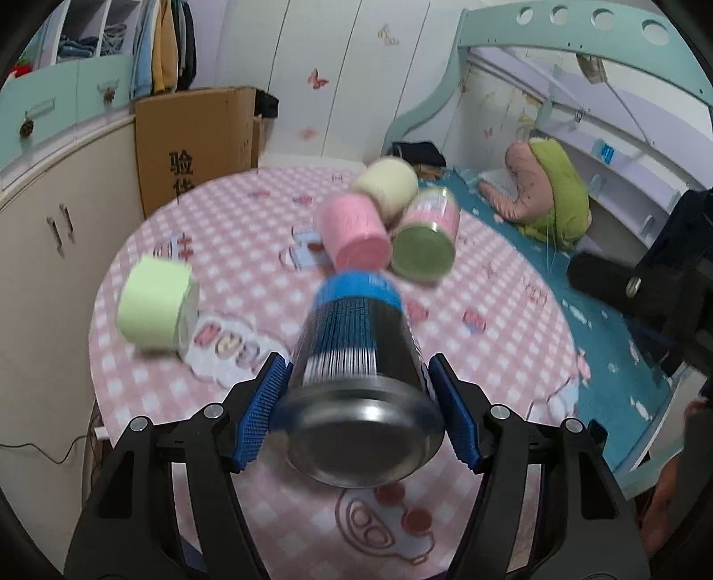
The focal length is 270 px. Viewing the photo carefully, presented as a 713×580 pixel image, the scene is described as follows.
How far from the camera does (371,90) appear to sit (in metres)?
1.315

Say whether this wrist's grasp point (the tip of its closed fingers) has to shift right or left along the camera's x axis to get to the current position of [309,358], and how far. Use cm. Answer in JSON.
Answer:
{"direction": "left", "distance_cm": 1.7}

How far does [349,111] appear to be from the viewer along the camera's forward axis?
54.95 inches

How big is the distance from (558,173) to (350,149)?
1.261 meters

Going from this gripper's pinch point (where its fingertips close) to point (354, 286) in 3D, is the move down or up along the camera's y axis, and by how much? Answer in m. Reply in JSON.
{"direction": "up", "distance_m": 0.035}

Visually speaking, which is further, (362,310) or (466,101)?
(466,101)

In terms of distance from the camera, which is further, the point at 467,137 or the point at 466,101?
the point at 467,137

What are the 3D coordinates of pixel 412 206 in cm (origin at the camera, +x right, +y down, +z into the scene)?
(6.1, -8.9, 28.8)

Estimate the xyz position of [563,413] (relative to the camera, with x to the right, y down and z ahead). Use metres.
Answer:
(0.189, 0.116, 0.178)

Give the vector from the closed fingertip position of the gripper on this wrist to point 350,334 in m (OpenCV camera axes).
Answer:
(-0.003, -0.016, -0.024)

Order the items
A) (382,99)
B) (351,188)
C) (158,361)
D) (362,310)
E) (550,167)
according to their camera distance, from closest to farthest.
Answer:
(362,310), (158,361), (351,188), (550,167), (382,99)

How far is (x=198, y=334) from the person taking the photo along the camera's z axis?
178mm

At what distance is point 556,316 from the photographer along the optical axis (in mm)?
286

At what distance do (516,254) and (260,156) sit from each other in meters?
1.431

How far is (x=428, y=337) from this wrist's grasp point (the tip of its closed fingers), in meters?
0.112

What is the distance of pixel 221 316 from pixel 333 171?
1.243 feet

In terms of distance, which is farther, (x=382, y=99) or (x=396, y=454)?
(x=382, y=99)

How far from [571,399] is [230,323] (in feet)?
1.046

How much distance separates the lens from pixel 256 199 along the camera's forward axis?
0.347m

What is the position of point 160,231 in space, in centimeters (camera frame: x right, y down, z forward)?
(-23.1, -6.5, 25.7)

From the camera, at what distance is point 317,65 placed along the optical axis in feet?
3.804

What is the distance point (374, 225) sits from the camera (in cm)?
23.7

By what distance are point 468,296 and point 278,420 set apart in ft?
0.806

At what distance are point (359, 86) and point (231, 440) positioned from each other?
5.668 ft

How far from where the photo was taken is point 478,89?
4.387ft

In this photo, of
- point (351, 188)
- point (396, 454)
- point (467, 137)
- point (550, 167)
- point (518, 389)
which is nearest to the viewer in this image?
point (396, 454)

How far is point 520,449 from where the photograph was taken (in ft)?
0.182
